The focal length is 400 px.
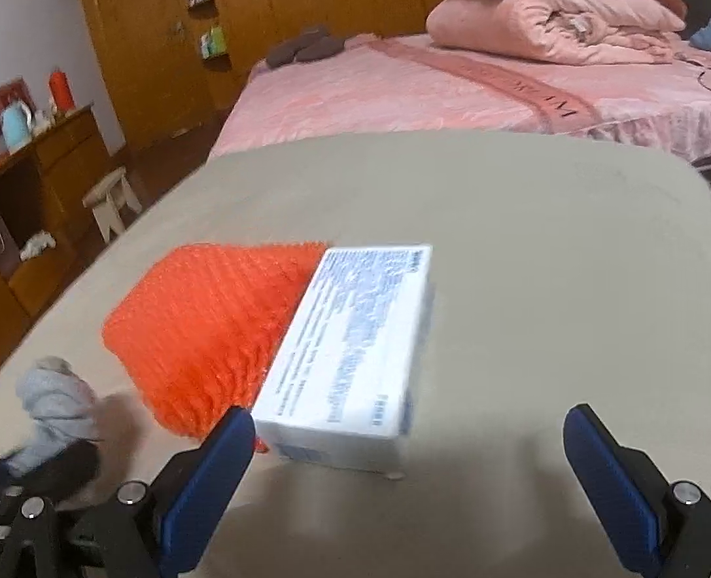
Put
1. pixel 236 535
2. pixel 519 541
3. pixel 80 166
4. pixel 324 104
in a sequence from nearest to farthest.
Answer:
pixel 519 541, pixel 236 535, pixel 324 104, pixel 80 166

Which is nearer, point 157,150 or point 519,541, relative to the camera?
point 519,541

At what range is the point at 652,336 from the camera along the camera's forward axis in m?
0.15

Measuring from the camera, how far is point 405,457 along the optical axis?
5.68 inches

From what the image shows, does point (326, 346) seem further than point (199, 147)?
No

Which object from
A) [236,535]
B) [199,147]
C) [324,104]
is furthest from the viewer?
[199,147]

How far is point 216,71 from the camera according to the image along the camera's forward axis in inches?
110.00

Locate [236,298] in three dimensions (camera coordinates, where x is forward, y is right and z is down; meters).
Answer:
(0.189, -0.058, 0.004)

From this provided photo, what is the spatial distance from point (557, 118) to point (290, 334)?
65.5cm

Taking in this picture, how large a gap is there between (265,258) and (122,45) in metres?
3.88

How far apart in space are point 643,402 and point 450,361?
0.09 metres

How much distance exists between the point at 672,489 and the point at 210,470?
105 mm

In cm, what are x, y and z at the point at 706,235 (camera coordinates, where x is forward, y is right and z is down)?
(19.4, 23.7, -4.0)

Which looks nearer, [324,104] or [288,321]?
[288,321]

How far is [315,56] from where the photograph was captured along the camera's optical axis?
1.49 meters

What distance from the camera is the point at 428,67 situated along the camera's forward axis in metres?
0.93

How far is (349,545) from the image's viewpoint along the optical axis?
0.12 m

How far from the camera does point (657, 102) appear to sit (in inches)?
23.76

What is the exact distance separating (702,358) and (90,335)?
0.39 meters

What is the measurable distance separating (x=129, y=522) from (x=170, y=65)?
3831 millimetres

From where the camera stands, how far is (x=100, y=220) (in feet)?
5.59

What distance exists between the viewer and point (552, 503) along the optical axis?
0.377ft

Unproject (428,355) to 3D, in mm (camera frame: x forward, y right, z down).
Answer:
(181, 33, 30)
